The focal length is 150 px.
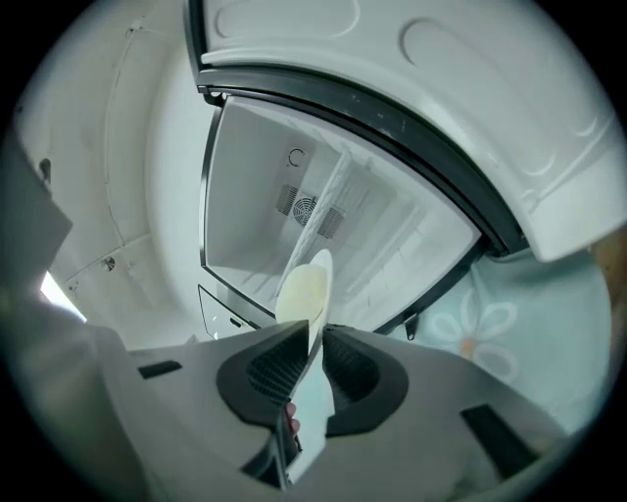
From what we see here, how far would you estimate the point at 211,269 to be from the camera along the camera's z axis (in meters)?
0.338

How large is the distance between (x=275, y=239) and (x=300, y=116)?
0.384 meters

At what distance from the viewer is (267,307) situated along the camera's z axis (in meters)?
0.332

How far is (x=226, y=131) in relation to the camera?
0.180 m

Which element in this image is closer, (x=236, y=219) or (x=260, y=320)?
(x=236, y=219)

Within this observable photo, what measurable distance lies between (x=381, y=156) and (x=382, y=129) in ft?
0.171

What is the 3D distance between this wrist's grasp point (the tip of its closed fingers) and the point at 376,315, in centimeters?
22.8

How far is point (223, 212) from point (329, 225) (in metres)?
0.267

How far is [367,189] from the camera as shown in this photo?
329mm

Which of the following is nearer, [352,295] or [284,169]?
[284,169]

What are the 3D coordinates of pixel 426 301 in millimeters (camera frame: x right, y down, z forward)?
(187, 85, 205)

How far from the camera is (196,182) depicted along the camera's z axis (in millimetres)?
809

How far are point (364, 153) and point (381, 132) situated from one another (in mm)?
68

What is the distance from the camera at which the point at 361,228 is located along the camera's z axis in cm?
37.9

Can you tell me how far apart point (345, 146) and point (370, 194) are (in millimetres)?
186

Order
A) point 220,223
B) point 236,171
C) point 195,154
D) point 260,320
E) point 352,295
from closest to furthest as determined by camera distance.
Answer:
point 236,171 < point 220,223 < point 352,295 < point 195,154 < point 260,320

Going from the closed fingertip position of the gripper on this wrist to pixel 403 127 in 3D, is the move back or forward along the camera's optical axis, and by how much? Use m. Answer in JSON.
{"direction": "back", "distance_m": 0.026}

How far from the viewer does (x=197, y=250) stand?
3.695 ft

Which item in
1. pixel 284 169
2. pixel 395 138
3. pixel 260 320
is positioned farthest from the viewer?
pixel 260 320

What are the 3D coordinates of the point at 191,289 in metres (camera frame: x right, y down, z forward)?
(-1.606, 0.513, 1.569)

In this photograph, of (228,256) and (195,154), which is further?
(195,154)

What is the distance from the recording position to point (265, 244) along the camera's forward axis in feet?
1.597

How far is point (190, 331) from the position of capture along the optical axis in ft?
7.265

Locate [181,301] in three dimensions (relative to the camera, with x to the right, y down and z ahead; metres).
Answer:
(-2.381, 0.916, 2.041)

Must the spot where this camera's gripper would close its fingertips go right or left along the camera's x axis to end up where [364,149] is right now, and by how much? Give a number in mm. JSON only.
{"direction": "right", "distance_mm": 62}

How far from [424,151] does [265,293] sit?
389mm

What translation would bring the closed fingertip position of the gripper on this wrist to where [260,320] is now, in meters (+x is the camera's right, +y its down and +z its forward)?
(-0.471, 0.557, 1.075)
